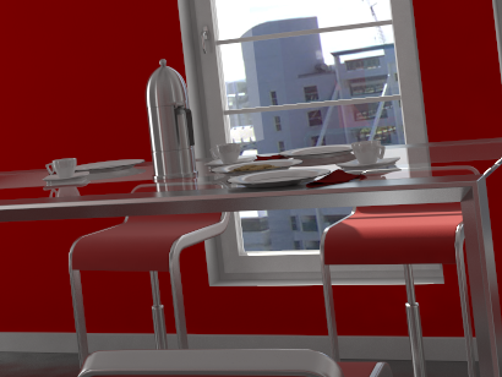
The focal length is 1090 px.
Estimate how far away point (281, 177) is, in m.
2.260
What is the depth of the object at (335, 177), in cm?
220.0
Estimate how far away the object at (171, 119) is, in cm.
263.2
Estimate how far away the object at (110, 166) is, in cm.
303.0
